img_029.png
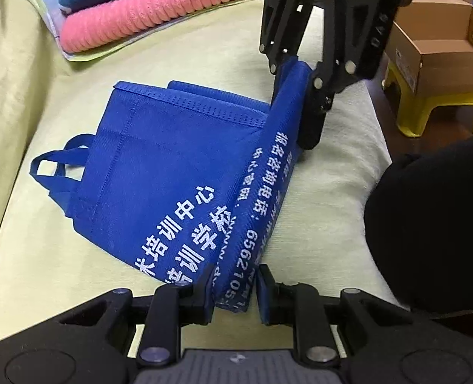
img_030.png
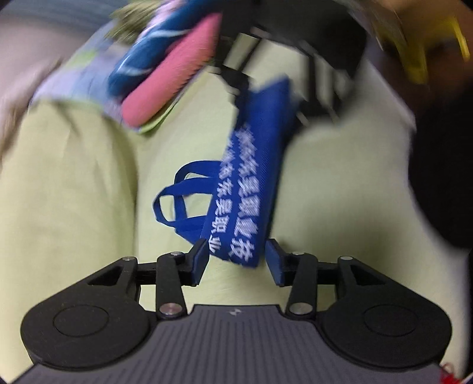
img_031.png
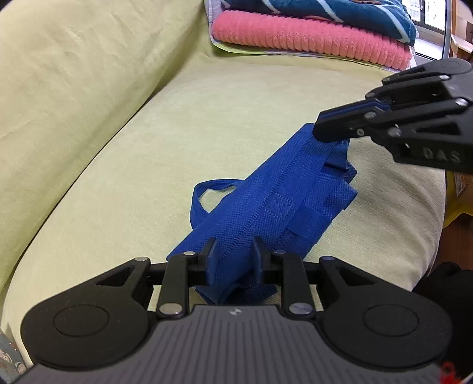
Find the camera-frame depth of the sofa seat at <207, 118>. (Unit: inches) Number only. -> 13
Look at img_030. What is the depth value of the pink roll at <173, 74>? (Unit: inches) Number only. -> 18
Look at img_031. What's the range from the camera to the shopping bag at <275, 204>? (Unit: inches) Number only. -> 6
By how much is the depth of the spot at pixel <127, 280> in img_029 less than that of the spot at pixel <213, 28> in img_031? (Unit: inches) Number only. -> 9
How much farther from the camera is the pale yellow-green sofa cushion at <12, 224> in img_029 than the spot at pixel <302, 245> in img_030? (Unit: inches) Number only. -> 6
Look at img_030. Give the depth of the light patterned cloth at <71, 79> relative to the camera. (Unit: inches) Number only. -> 18
